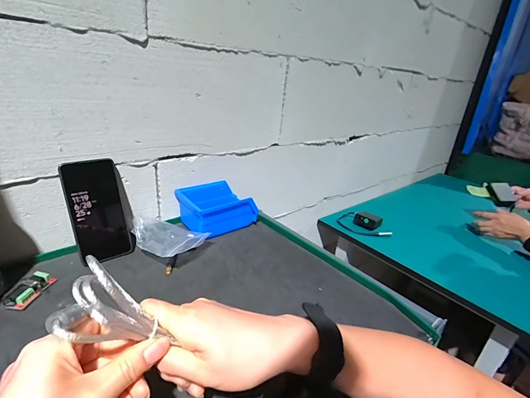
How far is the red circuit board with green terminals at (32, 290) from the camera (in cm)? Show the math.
Opposite edges: (7, 308), (47, 272)
Physical size ≈ 7.4 cm
Size in the image = √((47 − 7)² + (308 − 272)²) = 54 px
Focal length ≈ 300 px
Distance from the camera = focal length × physical size / size in the image = 300 × 7.4 / 54 = 41.1 cm
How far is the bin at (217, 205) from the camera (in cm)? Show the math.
Opposite edges: (180, 218), (256, 204)
Physical size ≈ 15.7 cm
Size in the image = √((256 − 180)² + (218 − 204)²) = 77 px
Distance from the camera = focal length × physical size / size in the image = 300 × 15.7 / 77 = 61.2 cm
